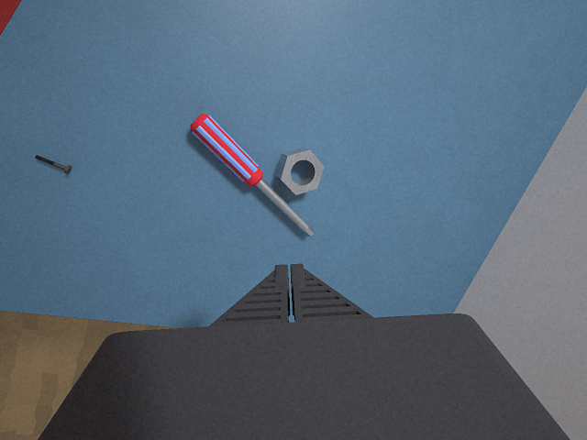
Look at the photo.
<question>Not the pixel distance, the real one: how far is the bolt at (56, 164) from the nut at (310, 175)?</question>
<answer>20.8 cm</answer>
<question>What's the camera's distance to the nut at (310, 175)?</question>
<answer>27.6 cm</answer>
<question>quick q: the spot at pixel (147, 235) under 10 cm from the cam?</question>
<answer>no</answer>
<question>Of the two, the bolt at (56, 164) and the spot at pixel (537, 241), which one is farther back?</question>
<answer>the spot at pixel (537, 241)</answer>
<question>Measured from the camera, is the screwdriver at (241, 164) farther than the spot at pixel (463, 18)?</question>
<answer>no</answer>
